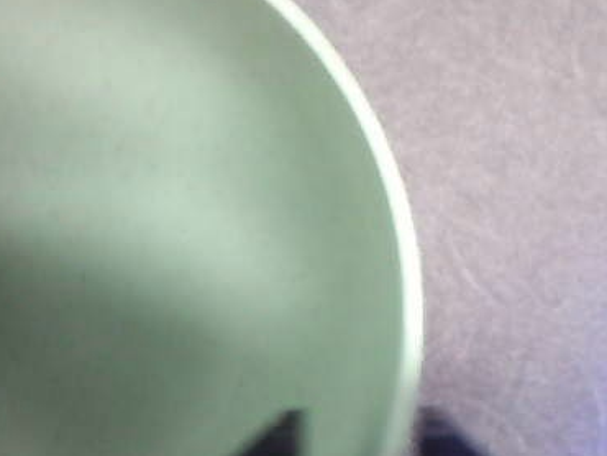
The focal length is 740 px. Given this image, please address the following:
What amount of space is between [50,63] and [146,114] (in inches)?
0.83

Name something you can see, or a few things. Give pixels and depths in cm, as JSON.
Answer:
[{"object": "green bowl", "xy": [71, 266], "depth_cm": 18.5}]

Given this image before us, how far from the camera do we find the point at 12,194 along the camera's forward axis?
0.18 m

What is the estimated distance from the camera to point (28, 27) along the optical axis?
156mm

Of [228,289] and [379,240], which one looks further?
[228,289]

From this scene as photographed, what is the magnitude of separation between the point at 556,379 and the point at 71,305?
143 mm

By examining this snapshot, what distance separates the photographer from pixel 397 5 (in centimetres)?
25.9

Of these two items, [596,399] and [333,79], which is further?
[596,399]

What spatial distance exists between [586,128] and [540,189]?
0.03 m

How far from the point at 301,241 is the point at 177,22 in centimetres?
4.9

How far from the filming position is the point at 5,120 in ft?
0.56

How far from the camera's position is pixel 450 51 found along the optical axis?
0.835ft

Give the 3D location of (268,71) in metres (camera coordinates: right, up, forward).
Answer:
(-0.007, 0.030, 0.147)

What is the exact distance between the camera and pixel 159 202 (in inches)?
6.95

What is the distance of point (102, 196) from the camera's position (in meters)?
0.18

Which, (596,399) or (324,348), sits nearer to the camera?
(324,348)

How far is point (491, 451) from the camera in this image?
22.1 cm

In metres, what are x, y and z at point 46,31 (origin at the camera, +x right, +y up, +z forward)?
(-0.051, 0.039, 0.156)
